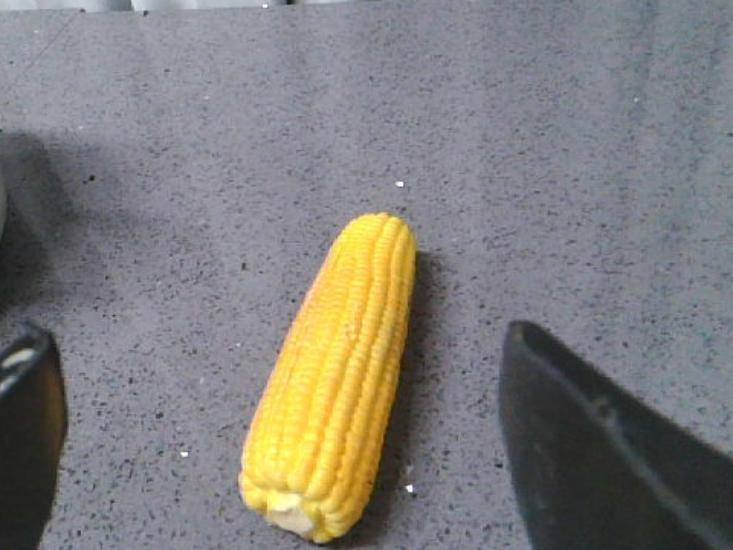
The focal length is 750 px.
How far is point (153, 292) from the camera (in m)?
0.406
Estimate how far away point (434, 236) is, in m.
0.406
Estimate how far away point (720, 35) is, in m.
0.513
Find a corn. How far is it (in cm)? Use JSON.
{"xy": [310, 457], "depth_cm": 26.5}
